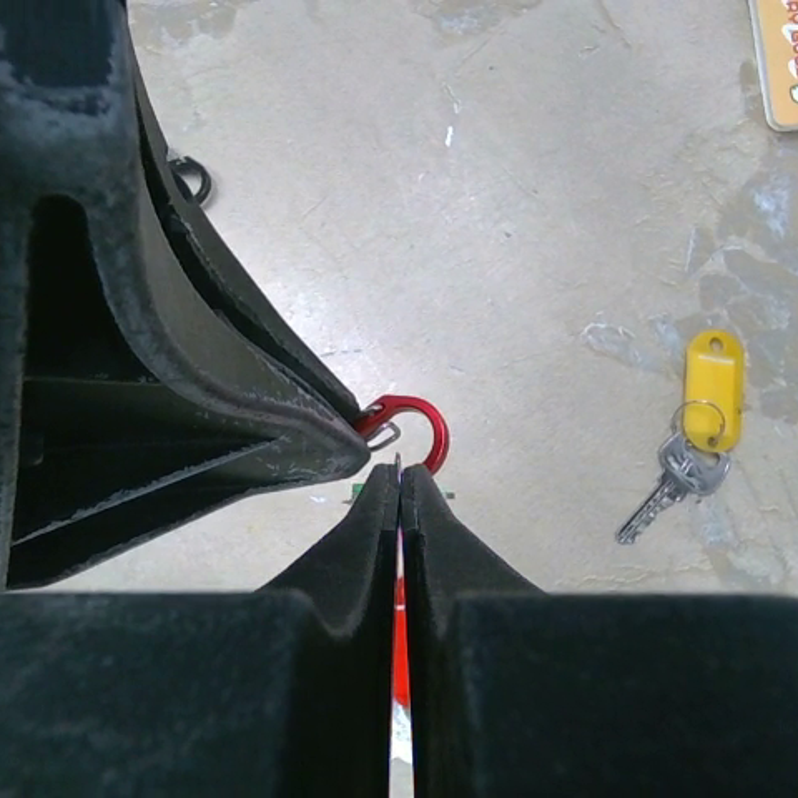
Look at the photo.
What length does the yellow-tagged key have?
That's around 4.9 cm.
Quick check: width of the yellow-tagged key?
Looks like 2.2 cm.
